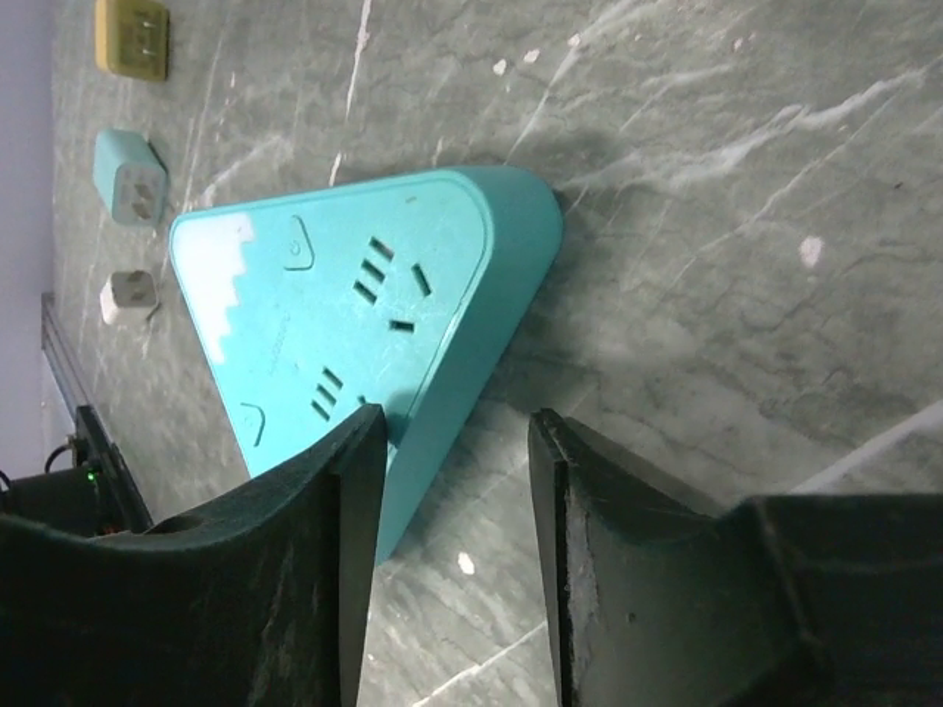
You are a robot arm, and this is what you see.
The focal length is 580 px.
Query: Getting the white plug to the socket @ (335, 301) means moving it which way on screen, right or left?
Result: right
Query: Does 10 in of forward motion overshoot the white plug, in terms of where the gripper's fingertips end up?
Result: yes
